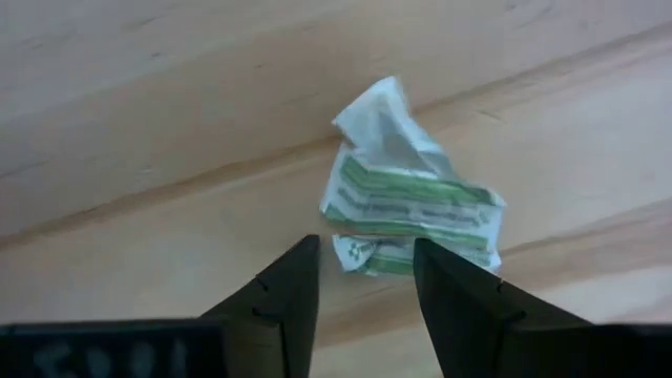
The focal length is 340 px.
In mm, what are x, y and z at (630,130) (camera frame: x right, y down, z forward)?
(92, -19, 106)

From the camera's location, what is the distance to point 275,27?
0.089 metres

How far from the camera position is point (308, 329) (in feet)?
0.283

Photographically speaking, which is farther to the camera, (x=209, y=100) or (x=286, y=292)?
(x=209, y=100)

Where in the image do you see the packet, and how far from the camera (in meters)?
(410,211), 0.102 meters

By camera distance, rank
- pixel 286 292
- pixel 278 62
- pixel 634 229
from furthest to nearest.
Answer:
pixel 634 229
pixel 278 62
pixel 286 292

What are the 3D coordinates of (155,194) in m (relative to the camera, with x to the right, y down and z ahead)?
(-0.054, 0.001, 0.100)

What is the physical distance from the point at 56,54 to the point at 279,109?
0.058 m

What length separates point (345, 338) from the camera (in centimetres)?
12.2

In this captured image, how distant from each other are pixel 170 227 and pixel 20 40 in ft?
0.196

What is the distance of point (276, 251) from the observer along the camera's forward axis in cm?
10.9

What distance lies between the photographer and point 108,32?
0.086m

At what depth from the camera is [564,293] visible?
12.4 centimetres

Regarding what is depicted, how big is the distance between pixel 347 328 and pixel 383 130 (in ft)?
0.232

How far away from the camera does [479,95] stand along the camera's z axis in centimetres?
9.9

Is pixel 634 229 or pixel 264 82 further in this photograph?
pixel 634 229

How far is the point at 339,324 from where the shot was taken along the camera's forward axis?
0.120m

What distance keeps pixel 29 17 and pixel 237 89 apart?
0.171ft
